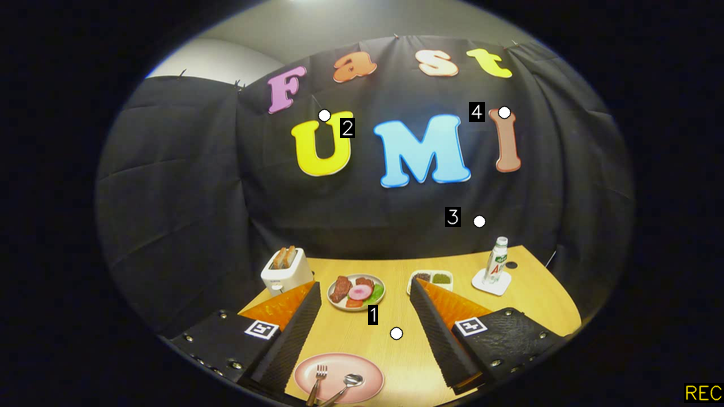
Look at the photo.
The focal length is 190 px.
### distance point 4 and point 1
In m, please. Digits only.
1.054

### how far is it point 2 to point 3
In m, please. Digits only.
0.888

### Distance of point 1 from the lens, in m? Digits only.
0.389

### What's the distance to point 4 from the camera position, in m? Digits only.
0.542

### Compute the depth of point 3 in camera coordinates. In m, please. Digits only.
0.729

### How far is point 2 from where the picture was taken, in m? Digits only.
0.718

